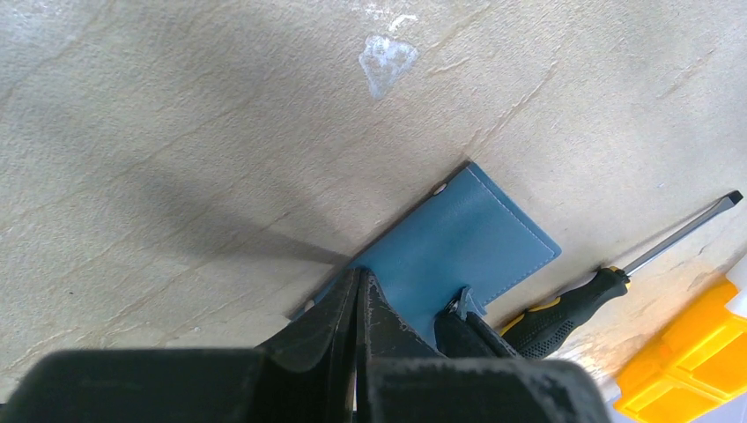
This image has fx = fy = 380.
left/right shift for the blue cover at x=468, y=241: Right by 4 centimetres
